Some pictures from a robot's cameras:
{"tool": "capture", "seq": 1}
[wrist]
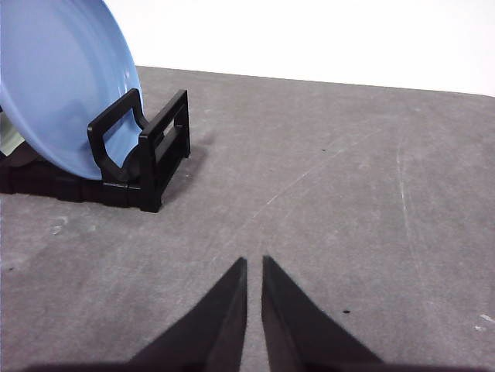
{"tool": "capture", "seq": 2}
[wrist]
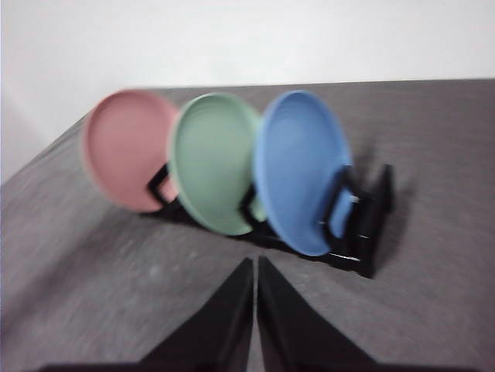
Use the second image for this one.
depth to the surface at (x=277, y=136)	411 mm
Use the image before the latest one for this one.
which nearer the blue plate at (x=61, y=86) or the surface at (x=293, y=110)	The blue plate at (x=61, y=86)
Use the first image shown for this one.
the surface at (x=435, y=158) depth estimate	452 mm
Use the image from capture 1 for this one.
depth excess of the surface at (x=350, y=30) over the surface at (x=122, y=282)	381 mm
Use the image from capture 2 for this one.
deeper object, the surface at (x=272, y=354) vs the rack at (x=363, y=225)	The rack at (x=363, y=225)
